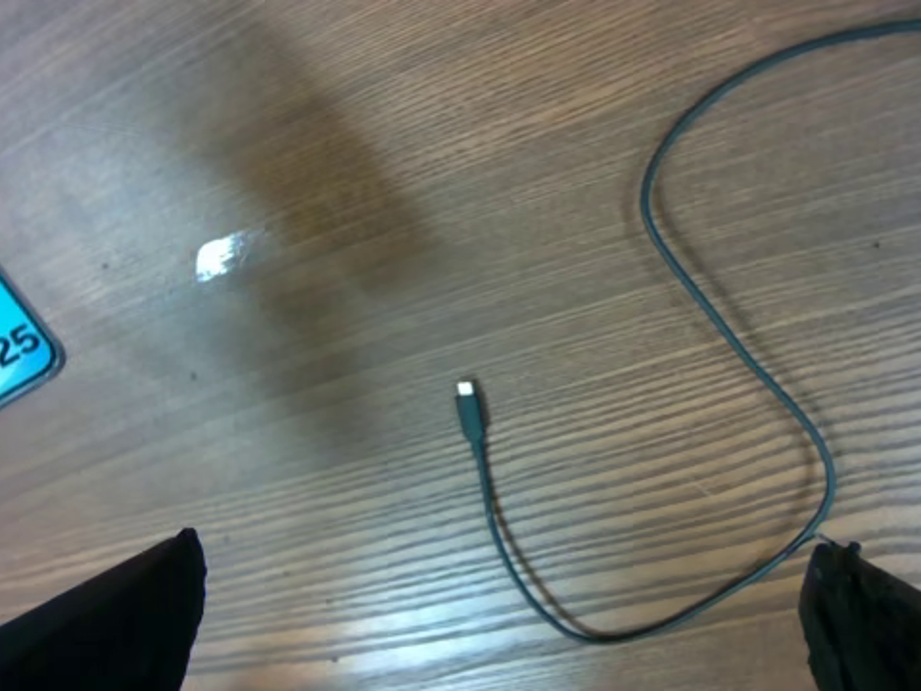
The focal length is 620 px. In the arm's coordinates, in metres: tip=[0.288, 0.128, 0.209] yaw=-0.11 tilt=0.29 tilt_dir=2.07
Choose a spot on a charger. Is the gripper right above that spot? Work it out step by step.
Charger: at (469, 415)
Spot straight below the gripper: (582, 333)
Offset right in the picture ≈ -0.056 m
Offset up in the picture ≈ -0.044 m
Picture right, in the arm's axes = (cos(yaw), sin(yaw)) = (cos(-0.11), sin(-0.11)) = (0.994, -0.110)
Picture up, in the arm's axes = (-sin(yaw), cos(yaw)) = (0.110, 0.994)
Move = offset right · picture right + offset up · picture up = -0.056 · (0.994, -0.110) + (-0.044) · (0.110, 0.994) = (-0.061, -0.038) m
Target = tip + move = (0.288, 0.128) + (-0.061, -0.038) = (0.227, 0.090) m
Length of the move = √((-0.061)² + (-0.038)²) = 0.072 m
Lined up (within 0.02 m)? 0.072 ≥ 0.02, so no
